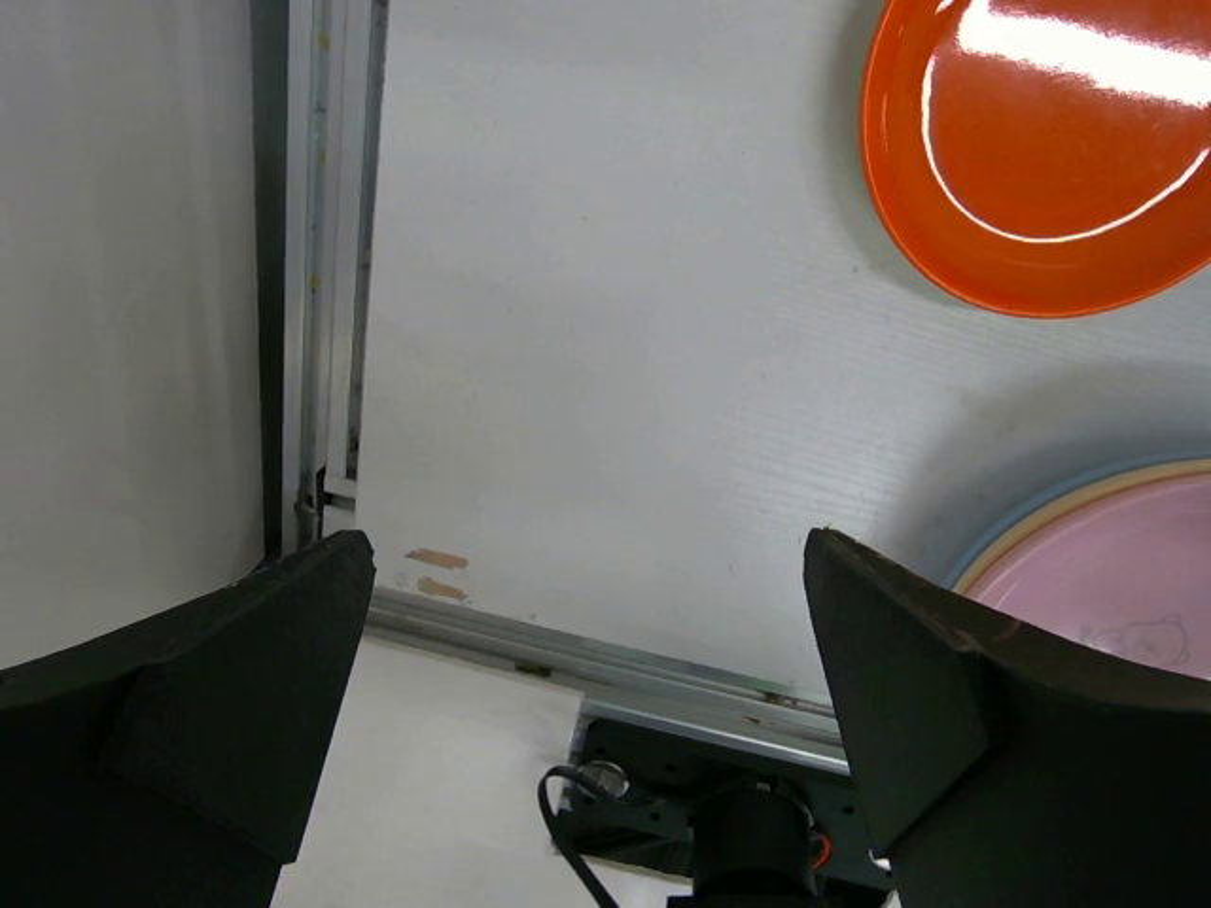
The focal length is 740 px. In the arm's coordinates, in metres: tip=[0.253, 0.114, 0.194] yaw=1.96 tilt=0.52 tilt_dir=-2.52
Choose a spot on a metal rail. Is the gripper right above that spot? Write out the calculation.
Metal rail: pixel (566, 653)
Going straight down, the gripper lands at: (653, 345)
Error right in the picture ≈ -0.043 m
Error up in the picture ≈ -0.168 m
Picture right, in the arm's axes = (cos(yaw), sin(yaw)) = (cos(1.96), sin(1.96)) = (-0.379, 0.925)
Picture up, in the arm's axes = (-sin(yaw), cos(yaw)) = (-0.925, -0.379)
Move = error right × picture right + error up × picture up = -0.043 × (-0.379, 0.925) + (-0.168) × (-0.925, -0.379) = (0.172, 0.024) m
New position = tip + move = (0.253, 0.114) + (0.172, 0.024) = (0.425, 0.138) m
Length of the move = √(0.172² + 0.024²) = 0.174 m
Lined up (within 0.02 m)? 0.174 ≥ 0.02, so no
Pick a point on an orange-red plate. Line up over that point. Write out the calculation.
Orange-red plate: pixel (1041, 152)
Going straight down, the gripper lands at: (653, 345)
Error right in the picture ≈ 0.140 m
Error up in the picture ≈ 0.076 m
Picture right, in the arm's axes = (cos(yaw), sin(yaw)) = (cos(1.96), sin(1.96)) = (-0.379, 0.925)
Picture up, in the arm's axes = (-sin(yaw), cos(yaw)) = (-0.925, -0.379)
Move = error right × picture right + error up × picture up = 0.140 × (-0.379, 0.925) + 0.076 × (-0.925, -0.379) = (-0.123, 0.101) m
New position = tip + move = (0.253, 0.114) + (-0.123, 0.101) = (0.130, 0.215) m
Length of the move = √((-0.123)² + 0.101²) = 0.159 m
Already lined up (within 0.02 m)? 0.159 ≥ 0.02, so no
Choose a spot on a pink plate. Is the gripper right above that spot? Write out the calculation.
Pink plate: pixel (1117, 587)
Going straight down, the gripper lands at: (653, 345)
Error right in the picture ≈ 0.215 m
Error up in the picture ≈ -0.108 m
Picture right, in the arm's axes = (cos(yaw), sin(yaw)) = (cos(1.96), sin(1.96)) = (-0.379, 0.925)
Picture up, in the arm's axes = (-sin(yaw), cos(yaw)) = (-0.925, -0.379)
Move = error right × picture right + error up × picture up = 0.215 × (-0.379, 0.925) + (-0.108) × (-0.925, -0.379) = (0.018, 0.240) m
New position = tip + move = (0.253, 0.114) + (0.018, 0.240) = (0.271, 0.354) m
Length of the move = √(0.018² + 0.240²) = 0.241 m
Lined up (within 0.02 m)? 0.241 ≥ 0.02, so no
